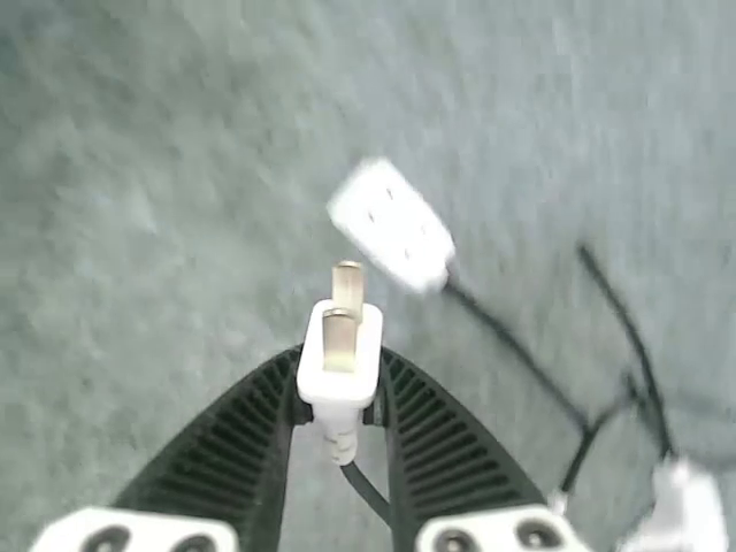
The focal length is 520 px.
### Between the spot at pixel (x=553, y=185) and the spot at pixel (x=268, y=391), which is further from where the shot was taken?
Comparing how far the spot at pixel (x=268, y=391) and the spot at pixel (x=553, y=185) are from the camera, the farther is the spot at pixel (x=553, y=185).

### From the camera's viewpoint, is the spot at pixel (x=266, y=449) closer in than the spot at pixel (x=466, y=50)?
yes

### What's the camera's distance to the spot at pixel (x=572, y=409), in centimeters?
The distance between the lens and the spot at pixel (x=572, y=409) is 27.9 centimeters.

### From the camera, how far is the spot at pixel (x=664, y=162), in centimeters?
From where the picture was taken, the spot at pixel (x=664, y=162) is about 28.4 centimeters away.

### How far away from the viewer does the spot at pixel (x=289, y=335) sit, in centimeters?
From where the picture was taken, the spot at pixel (x=289, y=335) is about 22.3 centimeters away.

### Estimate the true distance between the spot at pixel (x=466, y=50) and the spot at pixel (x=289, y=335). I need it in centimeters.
distance from the spot at pixel (x=466, y=50) to the spot at pixel (x=289, y=335) is roughly 15.1 centimeters

